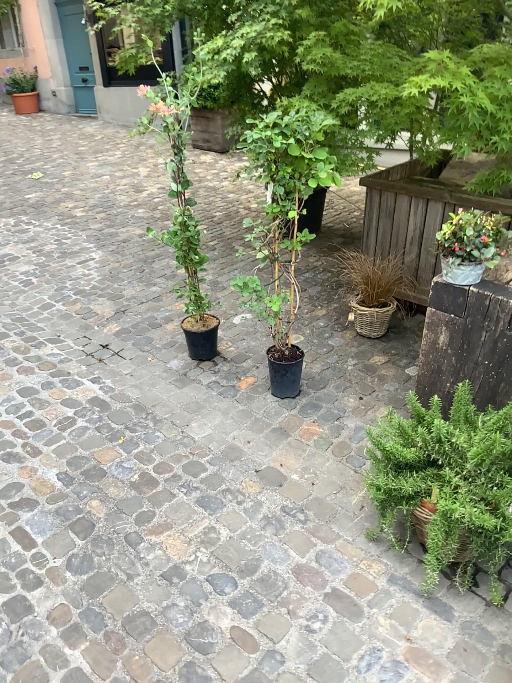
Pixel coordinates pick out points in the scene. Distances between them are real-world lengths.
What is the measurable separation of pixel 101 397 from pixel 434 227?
201 cm

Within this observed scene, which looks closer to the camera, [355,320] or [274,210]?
[274,210]

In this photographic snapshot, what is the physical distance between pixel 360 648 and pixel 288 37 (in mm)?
3051

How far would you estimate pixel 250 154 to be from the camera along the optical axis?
2.23 metres

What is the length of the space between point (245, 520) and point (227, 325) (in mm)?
1582

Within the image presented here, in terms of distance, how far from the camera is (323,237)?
15.6 ft

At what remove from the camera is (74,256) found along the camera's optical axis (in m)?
4.46

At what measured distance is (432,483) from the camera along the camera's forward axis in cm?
174

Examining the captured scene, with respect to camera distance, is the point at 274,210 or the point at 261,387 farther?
the point at 261,387

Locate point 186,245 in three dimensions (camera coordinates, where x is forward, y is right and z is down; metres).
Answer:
(2.79, -0.34, -0.44)

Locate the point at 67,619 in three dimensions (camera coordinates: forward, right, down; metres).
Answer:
(1.66, -0.55, 0.83)

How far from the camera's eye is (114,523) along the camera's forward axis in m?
1.99

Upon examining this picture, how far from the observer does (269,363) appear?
2.68m

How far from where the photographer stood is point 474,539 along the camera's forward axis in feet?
5.68

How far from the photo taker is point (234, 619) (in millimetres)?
1656

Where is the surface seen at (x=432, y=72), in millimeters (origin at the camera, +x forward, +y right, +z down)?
(1987, 621, -918)

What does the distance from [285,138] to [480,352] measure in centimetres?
111

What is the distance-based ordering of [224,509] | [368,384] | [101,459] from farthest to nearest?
[368,384] > [101,459] > [224,509]

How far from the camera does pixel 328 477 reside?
7.35 ft

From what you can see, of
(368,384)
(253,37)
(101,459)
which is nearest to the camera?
(101,459)

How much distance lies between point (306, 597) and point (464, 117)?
1.98 meters

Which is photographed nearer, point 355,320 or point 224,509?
point 224,509

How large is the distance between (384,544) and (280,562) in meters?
0.37
